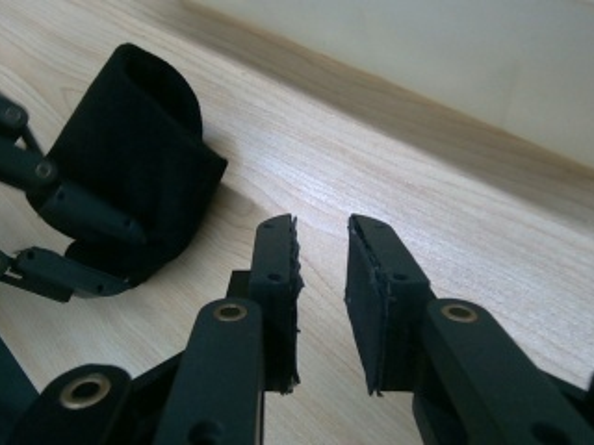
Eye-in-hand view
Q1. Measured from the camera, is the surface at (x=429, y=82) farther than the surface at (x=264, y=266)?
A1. Yes

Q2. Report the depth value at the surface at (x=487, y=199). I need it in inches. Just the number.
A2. 6

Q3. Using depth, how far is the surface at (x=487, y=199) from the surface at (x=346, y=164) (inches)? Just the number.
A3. 2

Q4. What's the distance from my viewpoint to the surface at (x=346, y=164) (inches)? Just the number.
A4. 7

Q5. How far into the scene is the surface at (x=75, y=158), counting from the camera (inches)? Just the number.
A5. 7

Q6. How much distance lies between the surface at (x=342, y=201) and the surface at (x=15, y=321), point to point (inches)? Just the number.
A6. 7

